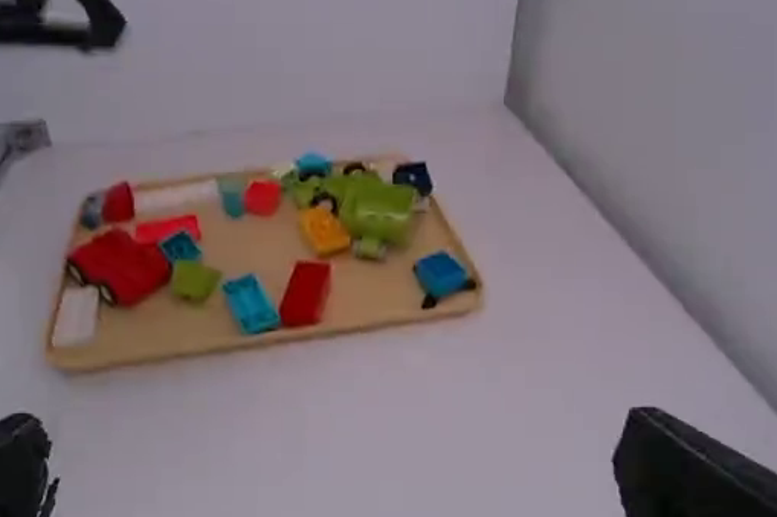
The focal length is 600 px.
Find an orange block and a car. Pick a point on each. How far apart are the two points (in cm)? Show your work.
Orange block: at (324, 232), depth: about 58.2 cm
Car: at (127, 270), depth: about 53.3 cm
Difference in the image plane: about 17.8 cm
Depth difference = 58.2 - 53.3 = 4.9 cm
Distance = sqrt(difference in the image plane^2 + depth difference^2) = sqrt(17.8^2 + 4.9^2) = 18.5 cm
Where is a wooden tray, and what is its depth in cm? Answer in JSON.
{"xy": [371, 295], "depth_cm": 53.8}
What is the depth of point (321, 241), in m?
0.57
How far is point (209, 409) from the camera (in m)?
0.45
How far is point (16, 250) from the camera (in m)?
0.61
